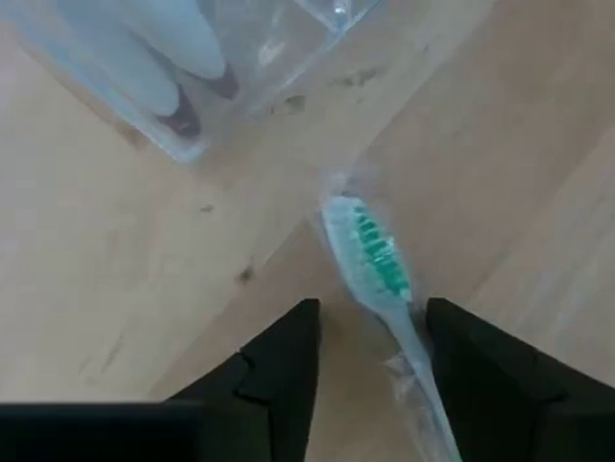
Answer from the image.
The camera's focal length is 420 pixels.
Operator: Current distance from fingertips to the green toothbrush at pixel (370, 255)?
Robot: 1.6 centimetres
